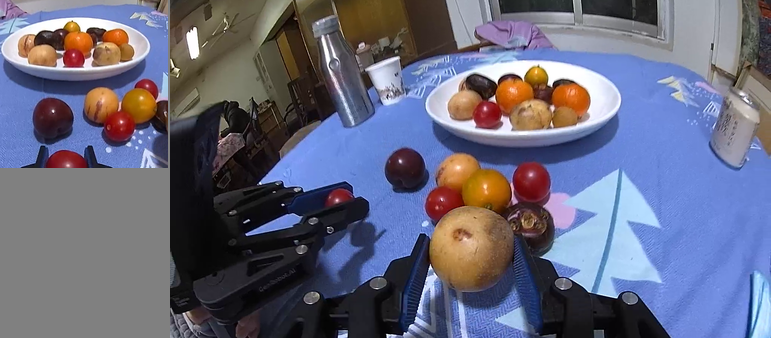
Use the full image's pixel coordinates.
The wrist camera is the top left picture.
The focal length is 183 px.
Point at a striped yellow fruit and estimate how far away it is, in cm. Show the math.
Pixel: (100, 104)
Edges: (86, 116), (113, 91)
Span in pixels = √((113 - 86)² + (116 - 91)²) = 37 px
True span ≈ 4.1 cm
Depth = focal length · true span / span in pixels = 183 · 4.1 / 37 = 20.3 cm
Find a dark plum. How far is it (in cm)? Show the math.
Pixel: (53, 118)
Edges: (48, 97), (57, 138)
Span in pixels = √((57 - 48)² + (138 - 97)²) = 42 px
True span ≈ 4.2 cm
Depth = focal length · true span / span in pixels = 183 · 4.2 / 42 = 18.3 cm
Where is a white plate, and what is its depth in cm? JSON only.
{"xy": [139, 60], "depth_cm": 22.9}
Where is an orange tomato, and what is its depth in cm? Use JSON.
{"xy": [138, 105], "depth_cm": 17.5}
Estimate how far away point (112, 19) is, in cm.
49.3
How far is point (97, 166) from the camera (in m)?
0.095
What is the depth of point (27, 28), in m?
0.365
